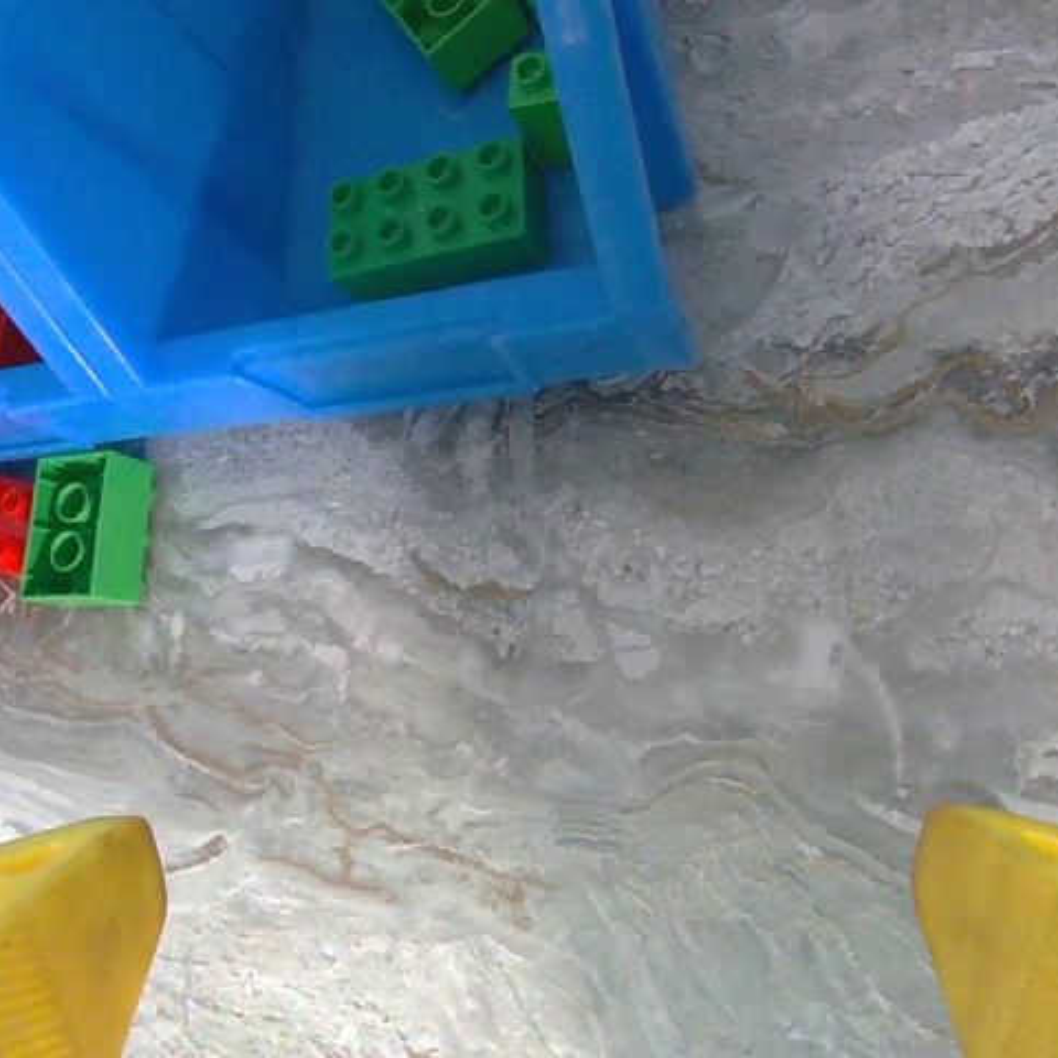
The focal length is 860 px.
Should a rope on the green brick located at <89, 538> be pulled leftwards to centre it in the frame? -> no
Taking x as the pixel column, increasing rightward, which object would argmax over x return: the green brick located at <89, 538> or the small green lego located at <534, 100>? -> the small green lego
